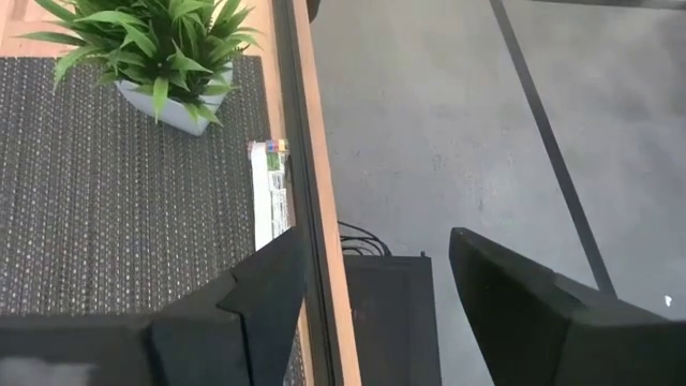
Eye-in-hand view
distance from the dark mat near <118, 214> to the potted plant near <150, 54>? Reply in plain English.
Straight-line distance, the dark mat near <118, 214> to the potted plant near <150, 54>: 13.9cm.
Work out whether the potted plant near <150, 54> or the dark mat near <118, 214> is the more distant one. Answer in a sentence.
Of the potted plant near <150, 54> and the dark mat near <118, 214>, the more distant from the viewpoint is the dark mat.
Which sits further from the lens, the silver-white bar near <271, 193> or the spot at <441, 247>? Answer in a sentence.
Given the spot at <441, 247> and the silver-white bar near <271, 193>, the farther one from the lens is the spot at <441, 247>.
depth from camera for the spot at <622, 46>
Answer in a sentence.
In camera coordinates, the spot at <622, 46> has a depth of 188.5cm.
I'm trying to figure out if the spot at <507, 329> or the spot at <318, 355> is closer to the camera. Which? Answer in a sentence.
Of the spot at <507, 329> and the spot at <318, 355>, the camera is closer to the spot at <507, 329>.
